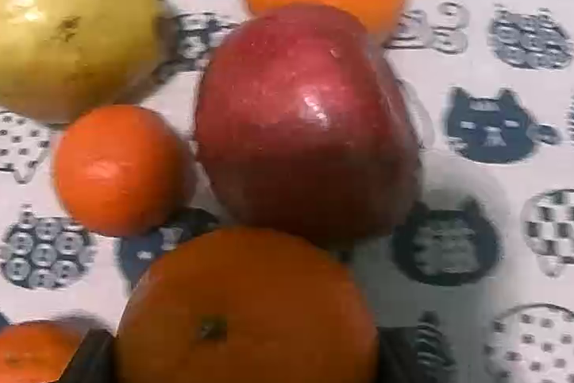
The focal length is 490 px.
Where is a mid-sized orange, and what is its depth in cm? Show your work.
Pixel: (121, 168)
Edge pixels: (73, 218), (167, 124)
Span in the image = √((167 - 73)² + (218 - 124)²) = 133 px
Physical span ≈ 4.2 cm
Depth = focal length · physical span / span in the image = 490 · 4.2 / 133 = 15.5 cm
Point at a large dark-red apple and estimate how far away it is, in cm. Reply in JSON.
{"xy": [306, 142], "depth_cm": 11.5}
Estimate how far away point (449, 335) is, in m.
0.148
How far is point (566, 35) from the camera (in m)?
0.172
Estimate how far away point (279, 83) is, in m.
0.114
